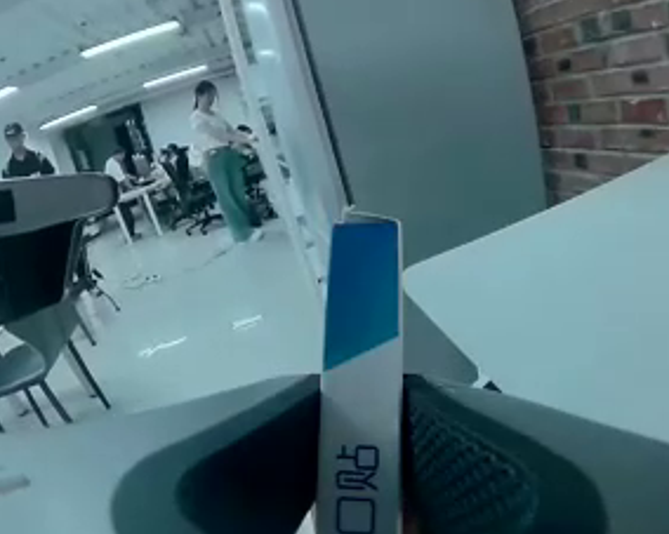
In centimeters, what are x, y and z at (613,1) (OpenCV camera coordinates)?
(51.3, -47.8, 41.8)

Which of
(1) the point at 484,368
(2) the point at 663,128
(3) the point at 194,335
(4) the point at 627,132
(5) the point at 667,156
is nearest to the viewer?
(1) the point at 484,368

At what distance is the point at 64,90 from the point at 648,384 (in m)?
4.817

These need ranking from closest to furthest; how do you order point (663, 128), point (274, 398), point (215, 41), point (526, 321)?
point (274, 398)
point (526, 321)
point (663, 128)
point (215, 41)

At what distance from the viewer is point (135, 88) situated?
10.919 feet

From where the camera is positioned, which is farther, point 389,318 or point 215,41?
point 215,41

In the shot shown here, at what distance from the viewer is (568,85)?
622 mm

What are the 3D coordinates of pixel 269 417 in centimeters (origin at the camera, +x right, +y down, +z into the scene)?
(-1.6, 3.7, 8.6)

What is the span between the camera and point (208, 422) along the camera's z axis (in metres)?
0.080

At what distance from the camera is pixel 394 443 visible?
0.328 ft

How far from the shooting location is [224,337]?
181.8 centimetres

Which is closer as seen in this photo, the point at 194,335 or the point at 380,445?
the point at 380,445

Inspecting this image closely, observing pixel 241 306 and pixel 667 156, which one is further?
pixel 241 306

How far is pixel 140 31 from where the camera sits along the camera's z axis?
3013mm

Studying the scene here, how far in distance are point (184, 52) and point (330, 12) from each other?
3.710 metres

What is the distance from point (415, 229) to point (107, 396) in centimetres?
166.3

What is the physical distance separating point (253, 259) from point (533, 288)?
265.7 centimetres

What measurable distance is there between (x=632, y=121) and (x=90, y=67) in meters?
4.601

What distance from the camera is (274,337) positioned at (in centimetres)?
169.7

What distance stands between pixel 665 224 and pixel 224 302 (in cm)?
219.1

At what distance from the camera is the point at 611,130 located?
0.570 metres

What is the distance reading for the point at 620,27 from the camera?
17.17 inches

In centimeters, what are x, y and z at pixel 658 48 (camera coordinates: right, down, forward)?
(56.1, -36.2, 39.0)
